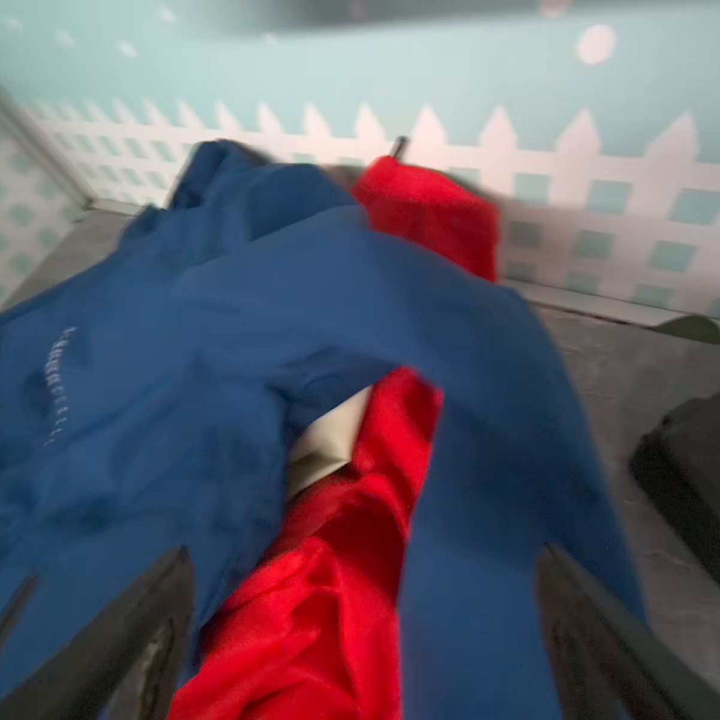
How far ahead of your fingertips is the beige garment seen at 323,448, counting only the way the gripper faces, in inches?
about 6 inches
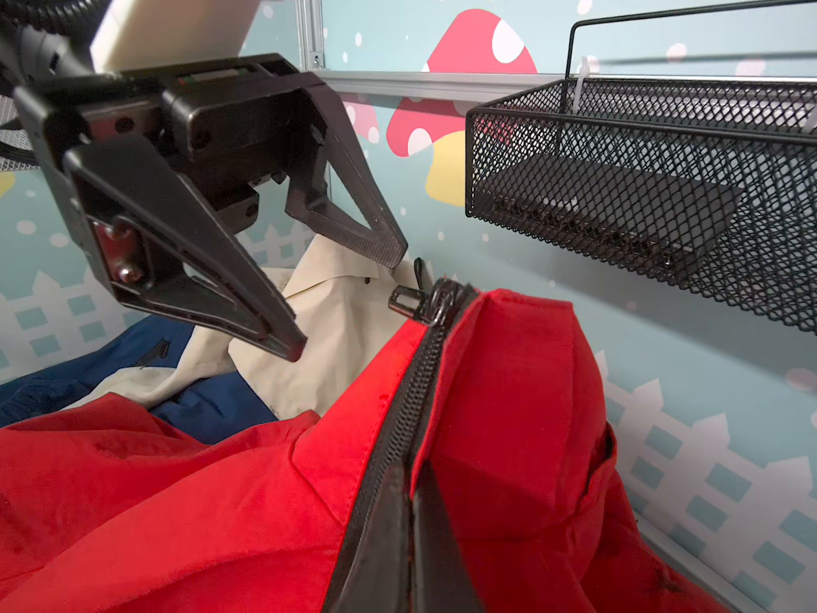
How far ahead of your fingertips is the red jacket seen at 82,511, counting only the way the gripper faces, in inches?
about 3 inches
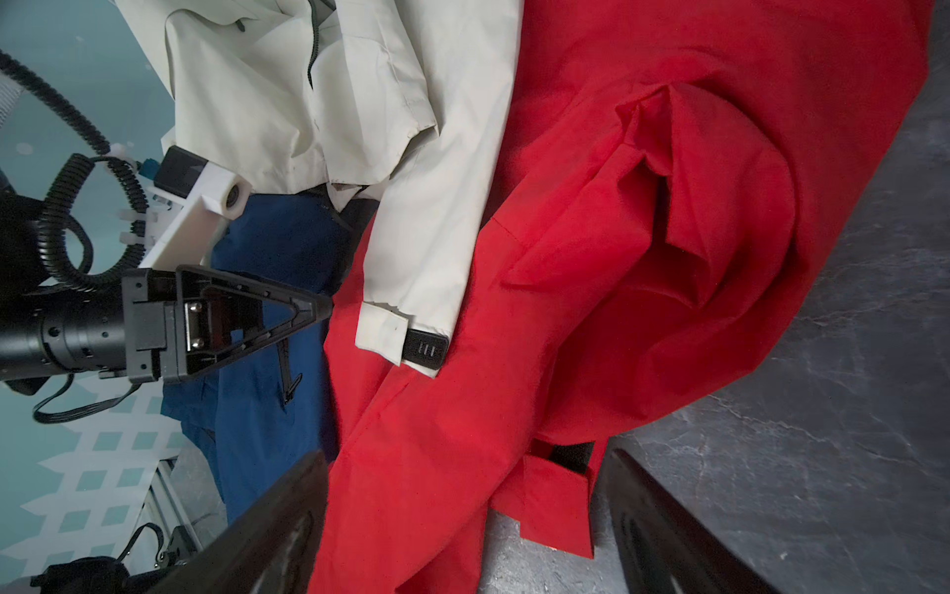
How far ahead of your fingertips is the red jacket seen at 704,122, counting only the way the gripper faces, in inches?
about 3 inches
